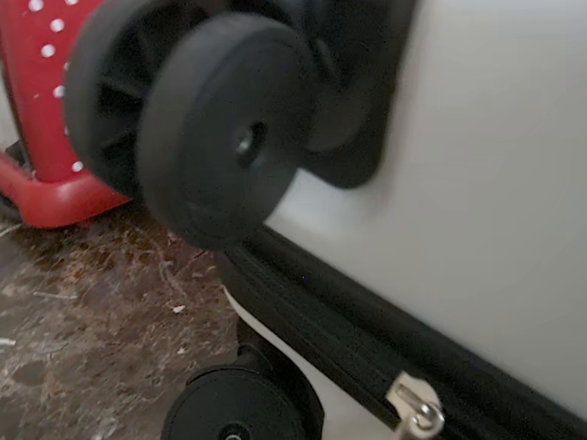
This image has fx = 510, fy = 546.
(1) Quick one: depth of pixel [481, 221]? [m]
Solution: The depth is 0.124 m.
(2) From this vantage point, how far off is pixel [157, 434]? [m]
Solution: Somewhere near 0.244 m.
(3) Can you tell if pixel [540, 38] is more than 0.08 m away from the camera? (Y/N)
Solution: Y
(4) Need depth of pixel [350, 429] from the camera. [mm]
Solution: It's about 177 mm away.
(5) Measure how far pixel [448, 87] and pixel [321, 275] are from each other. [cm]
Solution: About 6.7 cm.
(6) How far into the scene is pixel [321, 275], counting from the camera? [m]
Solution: About 0.161 m from the camera.
